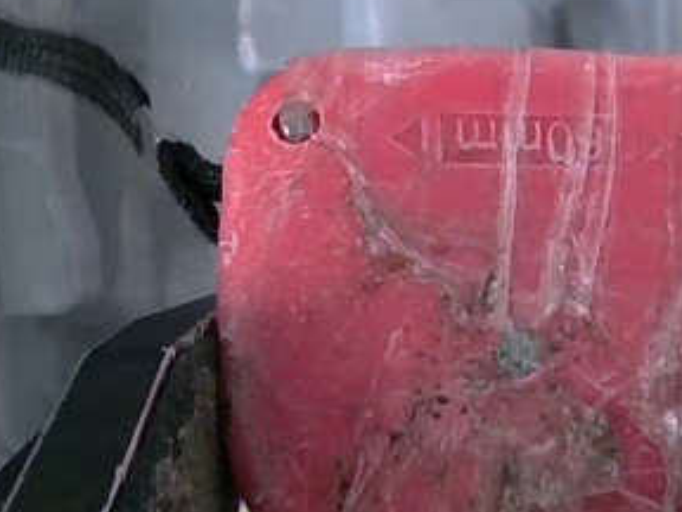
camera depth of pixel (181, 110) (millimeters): 147
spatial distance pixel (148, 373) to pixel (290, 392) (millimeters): 13
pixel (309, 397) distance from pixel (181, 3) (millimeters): 83
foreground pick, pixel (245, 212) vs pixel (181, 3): pixel (245, 212)
